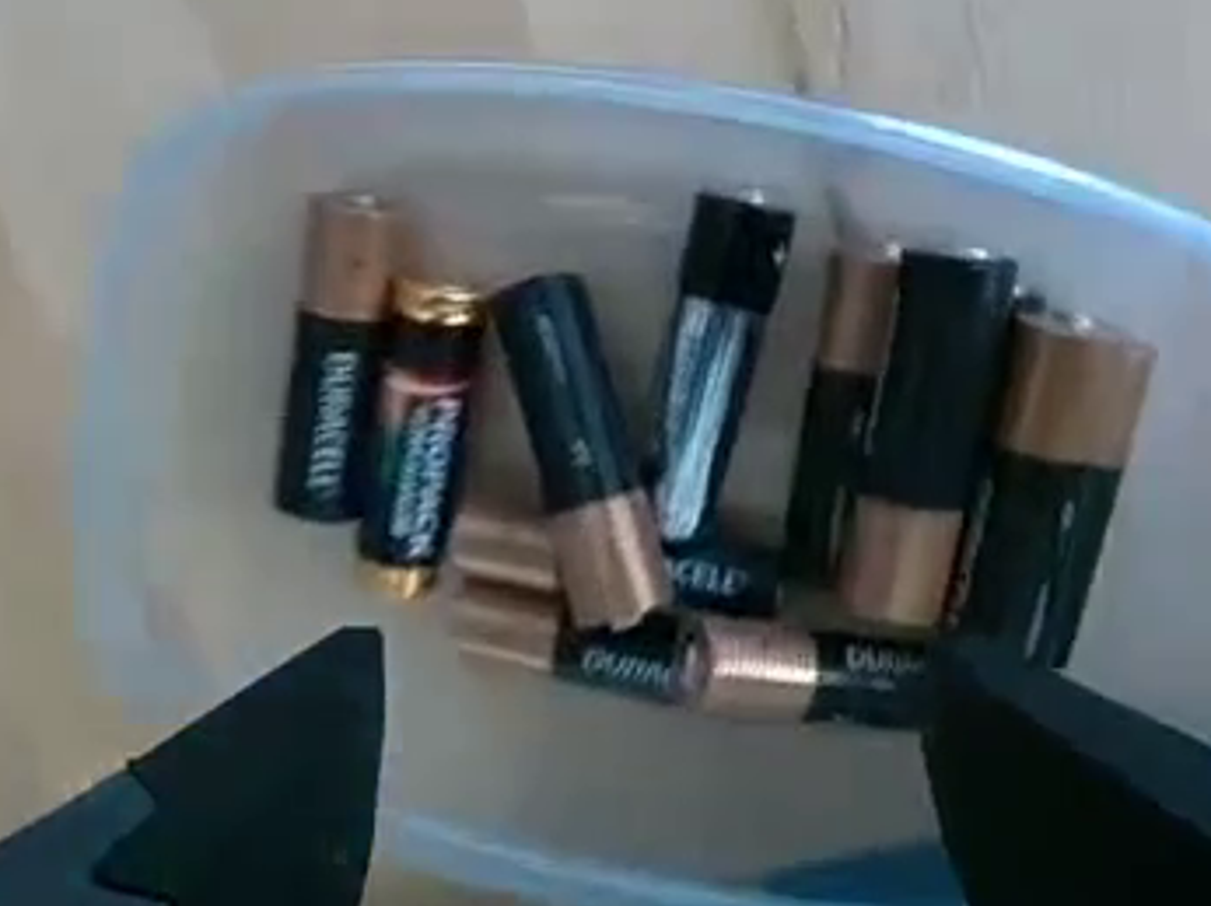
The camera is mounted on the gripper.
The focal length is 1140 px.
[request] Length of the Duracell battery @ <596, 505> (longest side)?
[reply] 5.1 cm
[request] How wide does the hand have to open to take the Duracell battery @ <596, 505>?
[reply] 1.3 cm
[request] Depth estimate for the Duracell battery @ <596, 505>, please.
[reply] 16.1 cm
